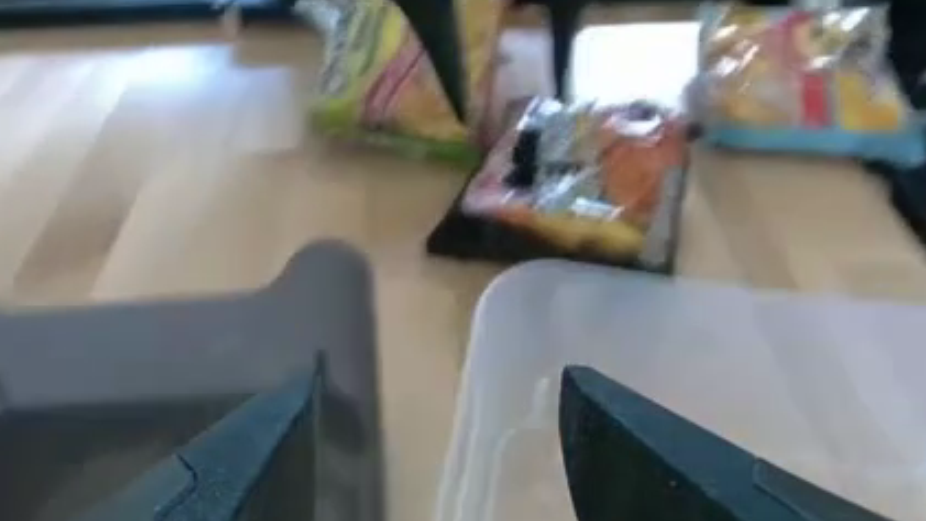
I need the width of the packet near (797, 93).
That'd be about 11.3 centimeters.
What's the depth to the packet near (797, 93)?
40.3 centimeters, roughly.
